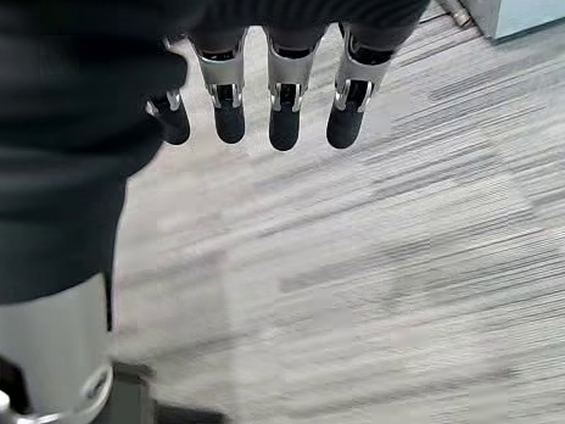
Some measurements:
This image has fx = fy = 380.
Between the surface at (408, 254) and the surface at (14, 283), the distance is 67.3cm.
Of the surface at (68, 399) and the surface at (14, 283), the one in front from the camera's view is the surface at (14, 283).
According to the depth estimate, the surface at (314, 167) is 83.8cm from the camera.
